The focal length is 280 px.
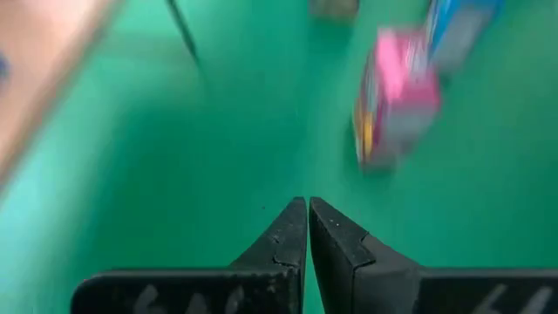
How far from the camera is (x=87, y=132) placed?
14.23 inches

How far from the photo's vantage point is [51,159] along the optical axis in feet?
1.140

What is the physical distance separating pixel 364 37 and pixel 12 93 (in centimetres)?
39.0

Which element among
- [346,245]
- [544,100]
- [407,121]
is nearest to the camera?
[346,245]

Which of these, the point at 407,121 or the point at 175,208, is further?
the point at 175,208

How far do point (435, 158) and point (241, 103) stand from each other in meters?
0.242

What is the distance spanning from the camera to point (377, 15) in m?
0.416

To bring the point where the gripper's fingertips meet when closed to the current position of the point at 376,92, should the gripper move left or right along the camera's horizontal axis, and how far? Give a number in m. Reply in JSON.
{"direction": "right", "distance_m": 0.068}

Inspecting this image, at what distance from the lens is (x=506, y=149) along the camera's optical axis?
0.316 meters

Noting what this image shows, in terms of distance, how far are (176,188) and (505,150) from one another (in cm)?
37.5

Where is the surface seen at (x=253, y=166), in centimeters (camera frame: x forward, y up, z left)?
(32.7, -0.7, 3.3)

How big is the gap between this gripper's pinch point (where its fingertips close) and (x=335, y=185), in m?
0.208

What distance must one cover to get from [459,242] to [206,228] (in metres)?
0.259

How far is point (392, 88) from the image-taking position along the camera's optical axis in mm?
209

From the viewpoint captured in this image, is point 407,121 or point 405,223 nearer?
point 407,121

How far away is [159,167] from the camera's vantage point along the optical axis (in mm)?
333

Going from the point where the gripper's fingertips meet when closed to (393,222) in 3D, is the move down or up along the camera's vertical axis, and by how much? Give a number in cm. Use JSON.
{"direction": "down", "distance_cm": 4.6}

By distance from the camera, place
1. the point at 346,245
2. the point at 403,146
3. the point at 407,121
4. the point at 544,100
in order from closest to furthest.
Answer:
1. the point at 346,245
2. the point at 407,121
3. the point at 403,146
4. the point at 544,100

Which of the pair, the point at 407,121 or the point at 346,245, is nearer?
the point at 346,245

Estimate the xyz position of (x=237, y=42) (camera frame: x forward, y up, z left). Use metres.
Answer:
(0.411, 0.171, 0.064)

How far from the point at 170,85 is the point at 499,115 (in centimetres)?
41.9

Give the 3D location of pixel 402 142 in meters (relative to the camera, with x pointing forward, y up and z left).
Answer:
(0.242, 0.015, -0.104)

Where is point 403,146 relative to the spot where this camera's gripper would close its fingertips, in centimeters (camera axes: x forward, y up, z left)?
(13.7, 3.1, -9.6)

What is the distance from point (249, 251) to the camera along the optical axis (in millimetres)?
64

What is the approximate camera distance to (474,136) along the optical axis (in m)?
0.326

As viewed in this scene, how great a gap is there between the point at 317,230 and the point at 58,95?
0.233m

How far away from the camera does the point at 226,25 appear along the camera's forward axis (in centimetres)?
42.5
